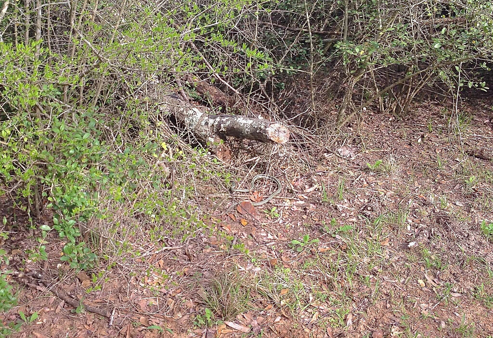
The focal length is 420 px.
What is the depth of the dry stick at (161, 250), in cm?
352.9
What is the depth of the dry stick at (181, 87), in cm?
463.3
